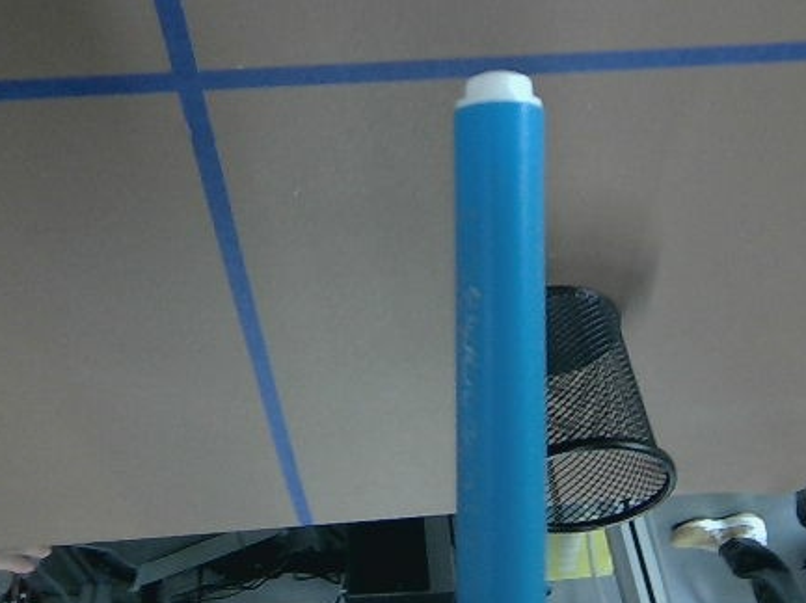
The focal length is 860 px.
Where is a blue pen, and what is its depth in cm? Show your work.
Pixel: (501, 114)
Opposite edges: (457, 363), (545, 362)
Span in the image = sqrt((545 - 457)^2 + (363 - 362)^2) = 88 px
Actual span: about 1.4 cm
Depth = focal length * actual span / span in the image = 860 * 1.4 / 88 = 13.7 cm
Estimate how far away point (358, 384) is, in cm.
50.8
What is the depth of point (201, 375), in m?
0.490
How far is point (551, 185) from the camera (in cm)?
40.6
